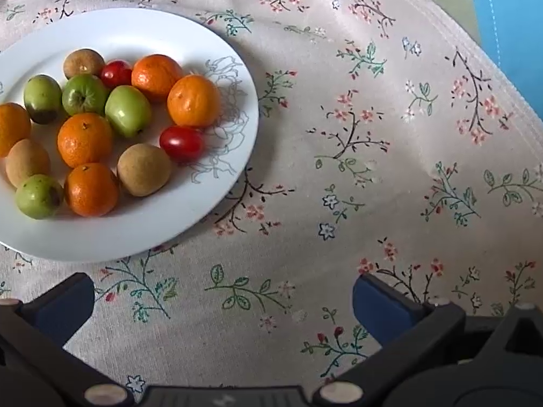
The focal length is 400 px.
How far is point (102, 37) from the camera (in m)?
0.280
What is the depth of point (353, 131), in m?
0.257
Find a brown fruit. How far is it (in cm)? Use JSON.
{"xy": [143, 165], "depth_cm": 20.4}
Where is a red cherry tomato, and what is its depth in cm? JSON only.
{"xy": [181, 143], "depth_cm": 22.1}
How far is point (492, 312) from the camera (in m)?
0.190
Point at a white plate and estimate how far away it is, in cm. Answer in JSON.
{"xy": [137, 225], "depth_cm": 20.5}
